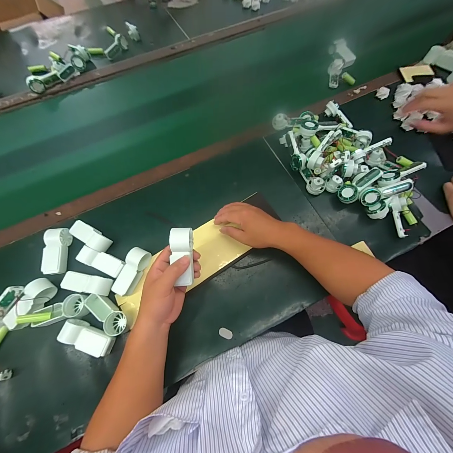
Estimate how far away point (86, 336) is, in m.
0.353
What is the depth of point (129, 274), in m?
0.395
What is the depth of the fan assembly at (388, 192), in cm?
43.5
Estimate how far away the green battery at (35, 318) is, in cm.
36.9
